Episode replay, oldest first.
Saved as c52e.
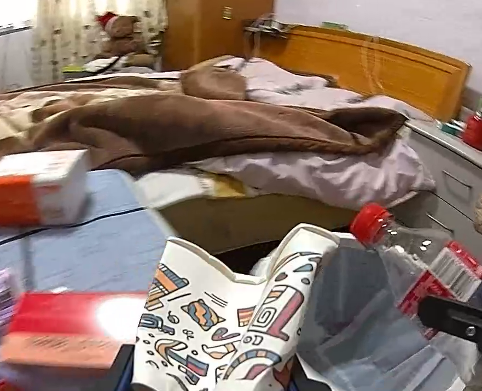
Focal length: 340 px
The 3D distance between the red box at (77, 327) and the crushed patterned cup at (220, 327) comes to 12.3 cm.
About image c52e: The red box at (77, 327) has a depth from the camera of 17.9 cm.
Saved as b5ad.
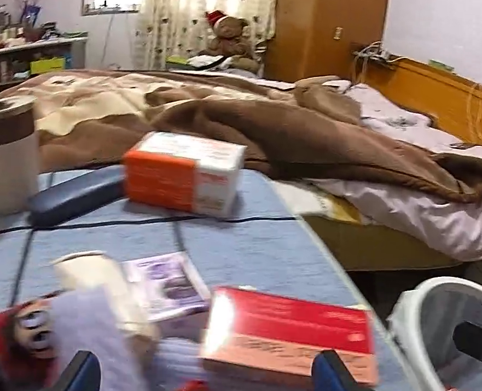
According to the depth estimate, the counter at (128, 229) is 34.7 cm from the camera.
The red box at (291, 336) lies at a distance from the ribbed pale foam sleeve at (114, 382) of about 10.8 cm.
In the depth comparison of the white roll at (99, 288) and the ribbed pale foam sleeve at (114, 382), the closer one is the ribbed pale foam sleeve.
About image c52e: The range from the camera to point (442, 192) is 81.4 cm.
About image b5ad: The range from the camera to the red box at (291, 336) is 19.1 cm.
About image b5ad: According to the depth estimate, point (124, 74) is 163.8 cm from the camera.
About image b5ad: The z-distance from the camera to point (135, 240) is 33.4 cm.
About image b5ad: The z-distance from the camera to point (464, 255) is 75.5 cm.
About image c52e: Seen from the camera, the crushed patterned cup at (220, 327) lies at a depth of 10.9 cm.
